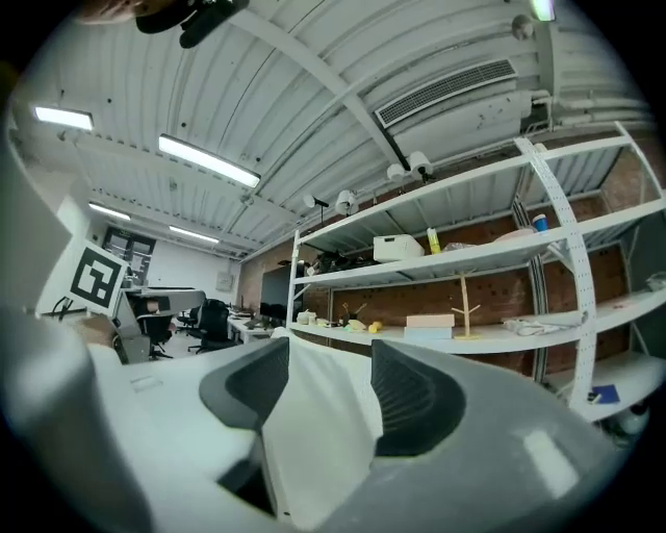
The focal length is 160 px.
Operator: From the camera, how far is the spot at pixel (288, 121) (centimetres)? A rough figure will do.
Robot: 121
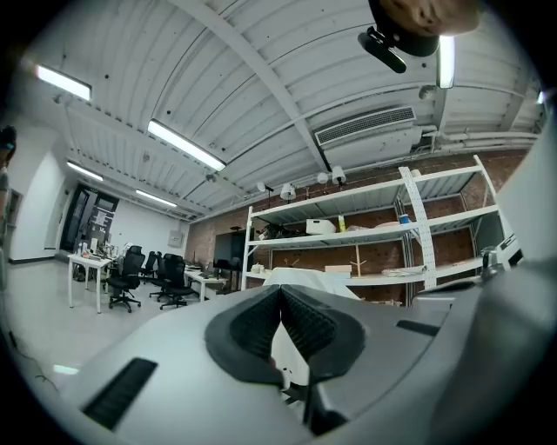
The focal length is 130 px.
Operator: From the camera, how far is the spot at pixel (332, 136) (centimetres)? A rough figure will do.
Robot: 135
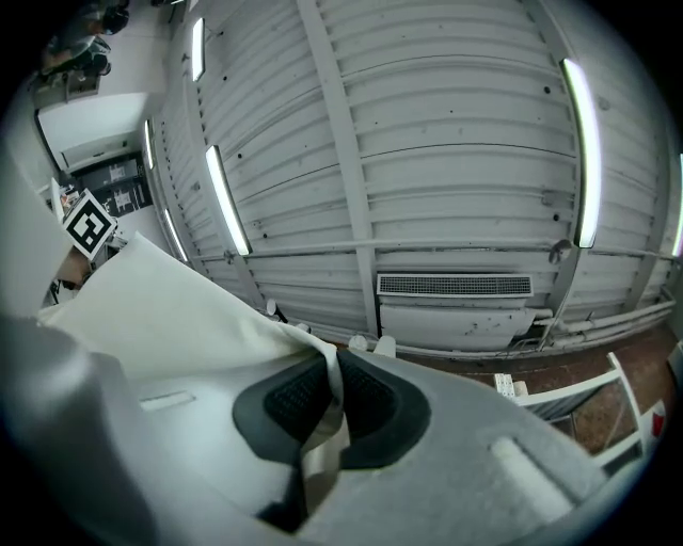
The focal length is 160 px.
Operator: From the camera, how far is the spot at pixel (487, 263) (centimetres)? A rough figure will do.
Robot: 107
